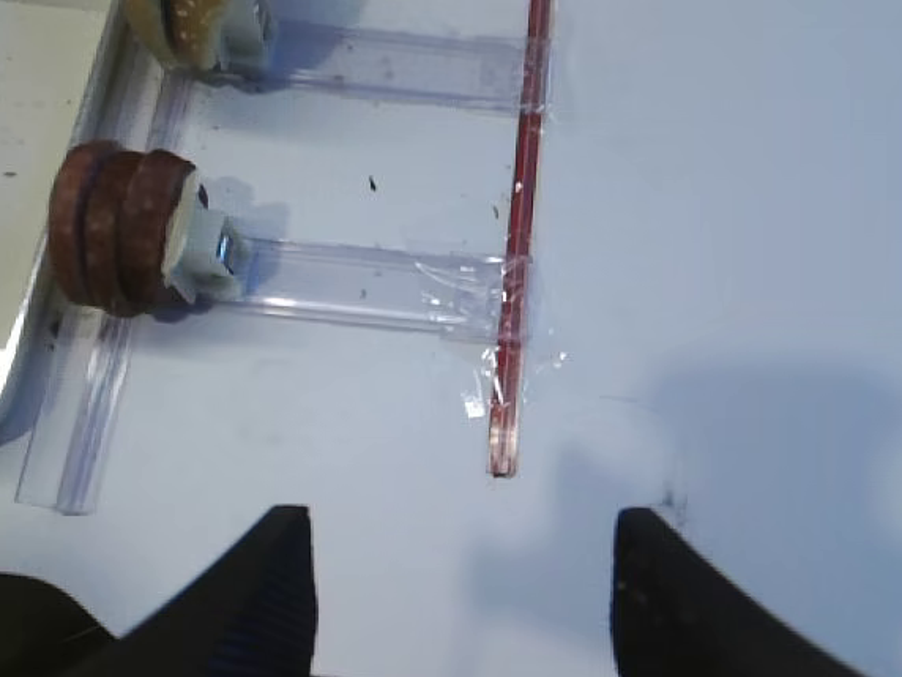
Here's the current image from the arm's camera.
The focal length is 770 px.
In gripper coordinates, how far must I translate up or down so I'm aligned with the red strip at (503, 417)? The gripper's vertical error to the red strip at (503, 417), expressed in its own frame, is 2.7 in down.
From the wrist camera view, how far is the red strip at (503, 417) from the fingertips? The fingertips are 7.9 in from the red strip at (503, 417).
